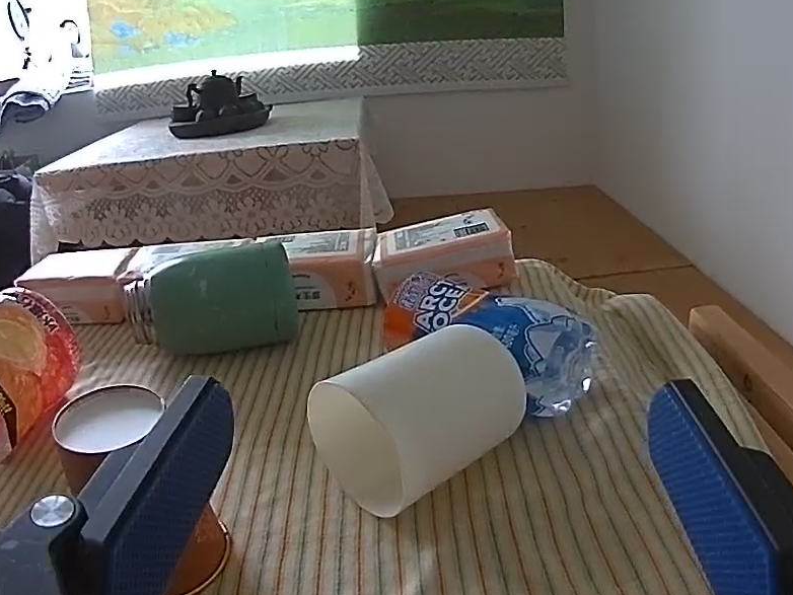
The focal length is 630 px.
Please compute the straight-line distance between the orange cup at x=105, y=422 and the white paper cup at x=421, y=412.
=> ~5.5 in
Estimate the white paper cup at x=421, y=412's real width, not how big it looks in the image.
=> ~2.6 in
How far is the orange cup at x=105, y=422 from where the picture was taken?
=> ~8.8 in
